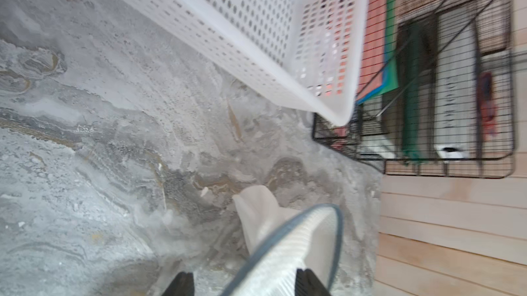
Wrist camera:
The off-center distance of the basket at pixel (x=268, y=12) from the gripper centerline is 4 cm right.
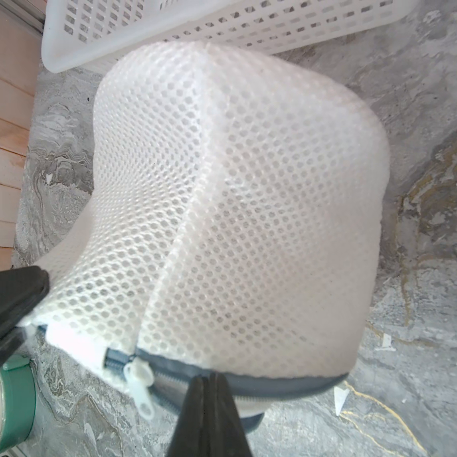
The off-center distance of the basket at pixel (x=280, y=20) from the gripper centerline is 5 cm right.
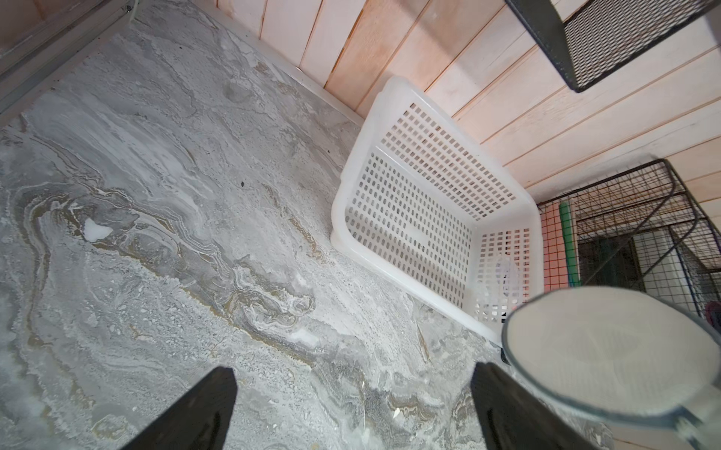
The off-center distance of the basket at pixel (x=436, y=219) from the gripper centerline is 15 cm right.
